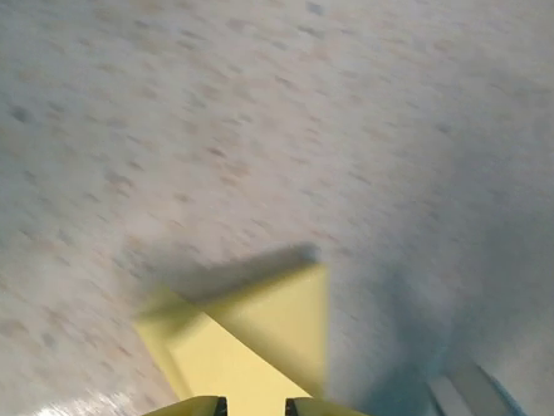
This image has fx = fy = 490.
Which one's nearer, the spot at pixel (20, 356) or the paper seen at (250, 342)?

spot at pixel (20, 356)

